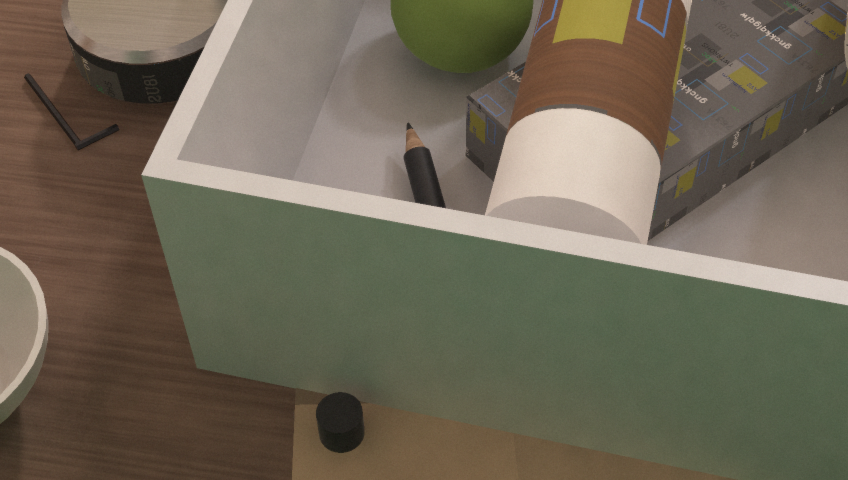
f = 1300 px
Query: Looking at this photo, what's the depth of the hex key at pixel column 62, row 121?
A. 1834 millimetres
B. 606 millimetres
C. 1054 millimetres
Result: B
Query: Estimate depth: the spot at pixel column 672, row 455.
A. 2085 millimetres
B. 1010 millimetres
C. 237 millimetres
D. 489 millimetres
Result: D
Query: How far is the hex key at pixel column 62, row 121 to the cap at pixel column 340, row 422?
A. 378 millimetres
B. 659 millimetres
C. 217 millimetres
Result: C
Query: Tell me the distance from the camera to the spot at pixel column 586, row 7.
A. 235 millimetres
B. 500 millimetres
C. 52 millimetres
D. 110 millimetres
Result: B
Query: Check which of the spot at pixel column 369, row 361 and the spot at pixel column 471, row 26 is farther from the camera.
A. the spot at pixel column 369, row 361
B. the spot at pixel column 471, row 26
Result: B
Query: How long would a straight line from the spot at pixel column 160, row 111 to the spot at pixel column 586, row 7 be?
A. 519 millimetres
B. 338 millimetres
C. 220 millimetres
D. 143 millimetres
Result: C
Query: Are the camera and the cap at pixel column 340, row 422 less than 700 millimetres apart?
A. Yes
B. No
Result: A
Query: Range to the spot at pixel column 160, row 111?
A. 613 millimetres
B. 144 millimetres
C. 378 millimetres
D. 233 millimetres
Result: A
